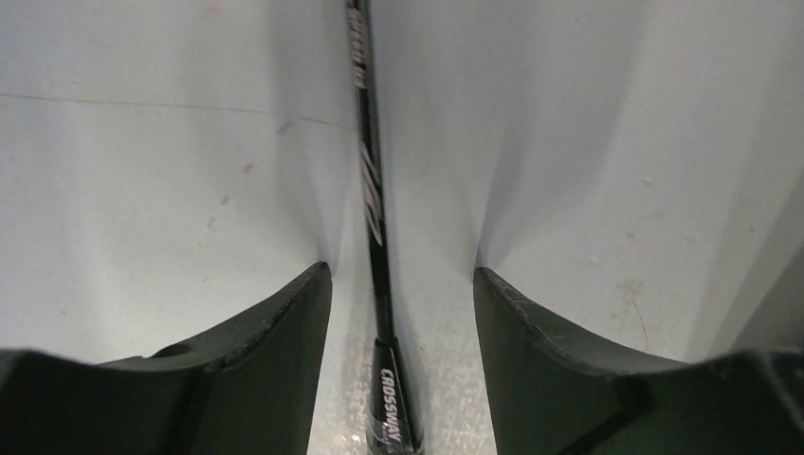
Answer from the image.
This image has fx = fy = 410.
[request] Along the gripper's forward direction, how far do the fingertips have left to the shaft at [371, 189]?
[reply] 0.017 m
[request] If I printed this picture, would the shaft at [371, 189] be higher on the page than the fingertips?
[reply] yes
